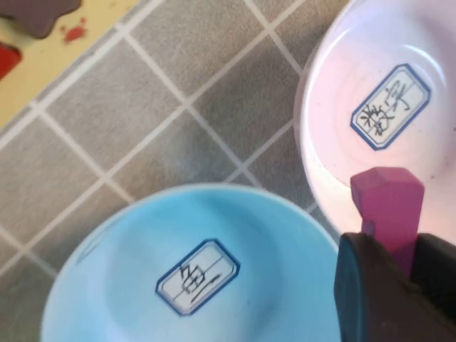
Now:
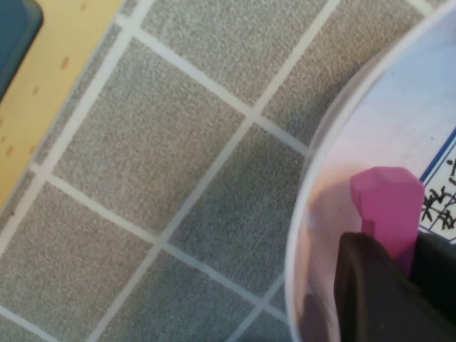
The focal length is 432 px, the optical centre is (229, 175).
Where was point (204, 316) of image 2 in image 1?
[202, 166]
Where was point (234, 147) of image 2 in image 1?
[252, 48]
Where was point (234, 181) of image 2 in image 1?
[246, 72]
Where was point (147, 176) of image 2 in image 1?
[191, 52]
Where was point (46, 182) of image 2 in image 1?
[123, 38]
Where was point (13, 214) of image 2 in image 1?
[92, 54]
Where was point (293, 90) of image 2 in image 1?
[296, 20]
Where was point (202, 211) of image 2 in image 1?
[221, 88]
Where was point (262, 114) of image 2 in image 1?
[275, 30]
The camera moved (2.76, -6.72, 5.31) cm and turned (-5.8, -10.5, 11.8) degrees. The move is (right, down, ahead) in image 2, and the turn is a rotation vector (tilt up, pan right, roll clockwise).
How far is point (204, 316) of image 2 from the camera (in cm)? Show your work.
In image 1: (202, 166)
Lens distortion: small
Corrected for the turn = (202, 166) rotated by (5.8, 10.5, -11.8) degrees = (275, 120)
Disparity in y = 120 - 316 = -196 px
Pixels from centre = 120 - 175 = -55 px
Depth = (focal length * move down - pixels from centre * move ahead) / disparity = (432 * (-6.72) - (-55) * 5.31) / (-196) = (-2903.04 - (-292.05)) / (-196) = -2610.99 / (-196) = 13.3 cm
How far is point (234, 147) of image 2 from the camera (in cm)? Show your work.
In image 1: (252, 48)
Lens distortion: small
Corrected for the turn = (252, 48) rotated by (5.8, 10.5, -11.8) degrees = (302, -15)
Disparity in y = -15 - 147 = -162 px
Pixels from centre = -15 - 175 = -190 px
Depth = (focal length * move down - pixels from centre * move ahead) / disparity = (432 * (-6.72) - (-190) * 5.31) / (-162) = (-2903.04 - (-1008.9)) / (-162) = -1894.14 / (-162) = 11.7 cm
